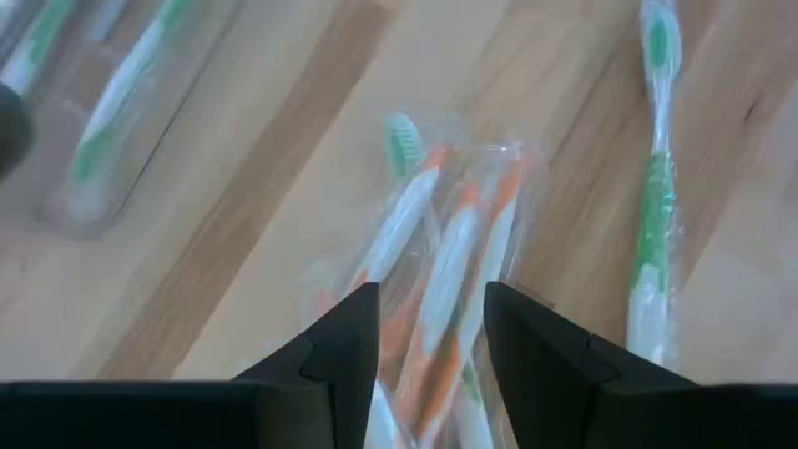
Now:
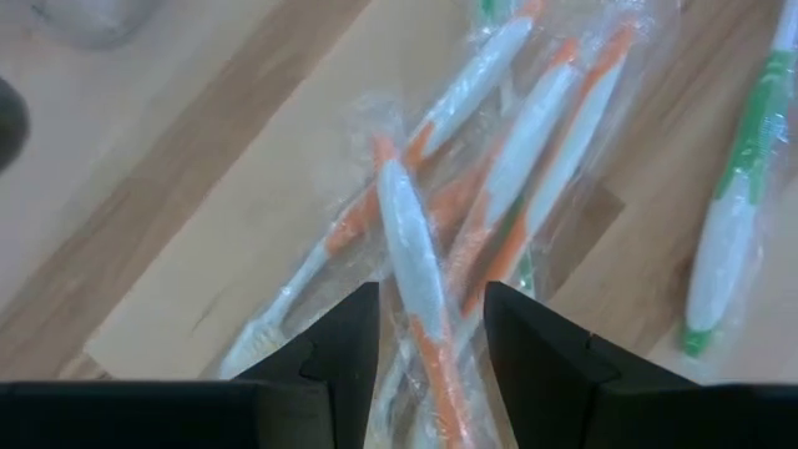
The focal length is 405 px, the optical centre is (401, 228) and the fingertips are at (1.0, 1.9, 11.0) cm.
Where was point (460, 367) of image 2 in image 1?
out of view
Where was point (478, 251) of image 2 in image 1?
[423, 375]
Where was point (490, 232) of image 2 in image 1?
[430, 359]
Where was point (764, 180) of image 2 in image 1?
[668, 271]
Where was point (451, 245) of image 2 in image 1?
[399, 377]
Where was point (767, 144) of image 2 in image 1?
[663, 237]
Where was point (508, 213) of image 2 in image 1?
[443, 339]
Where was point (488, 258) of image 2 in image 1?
[433, 381]
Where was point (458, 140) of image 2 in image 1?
[390, 283]
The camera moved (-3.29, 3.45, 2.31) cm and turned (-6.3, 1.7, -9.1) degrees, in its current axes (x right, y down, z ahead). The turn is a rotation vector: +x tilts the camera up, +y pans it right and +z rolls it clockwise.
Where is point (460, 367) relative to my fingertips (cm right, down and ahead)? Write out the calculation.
In image 1: out of view, so can't triangulate
Estimated depth ≈ 14.4 cm
Right of the camera = (x - centre x) × depth / focal length = (460 - 401) × 14.4 / 405 = 2.1 cm
Down from the camera = (y - centre y) × depth / focal length = (367 - 228) × 14.4 / 405 = 4.9 cm
From the fingertips = (right, down, depth) - fingertips = (2.1, 4.9, 14.4) - (1.0, 1.9, 11.0) = (1.1, 3.0, 3.4) cm
Would closing now pinch that exact spot? no
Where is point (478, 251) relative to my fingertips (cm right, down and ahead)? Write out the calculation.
In image 1: (423, 375)
Lens distortion: small
Corrected for the turn = (423, 375) rotated by (6.3, -1.7, 9.1) degrees = (391, 327)
Disparity in x = 391 - 478 = -87 px
Pixels from centre = 391 - 401 = -10 px
Depth = (focal length × move right - pixels from centre × move ahead) / disparity = (405 × (-3.29) - (-10) × 2.31) / (-87) = (-1332.45 - (-23.1)) / (-87) = -1309.35 / (-87) = 15.0 cm
Right of the camera = (x - centre x) × depth / focal length = (478 - 401) × 15.0 / 405 = 2.9 cm
Down from the camera = (y - centre y) × depth / focal length = (251 - 228) × 15.0 / 405 = 0.9 cm
From the fingertips = (right, down, depth) - fingertips = (2.9, 0.9, 15.0) - (1.0, 1.9, 11.0) = (1.9, -1.0, 4.0) cm
Would closing now pinch that exact spot? no
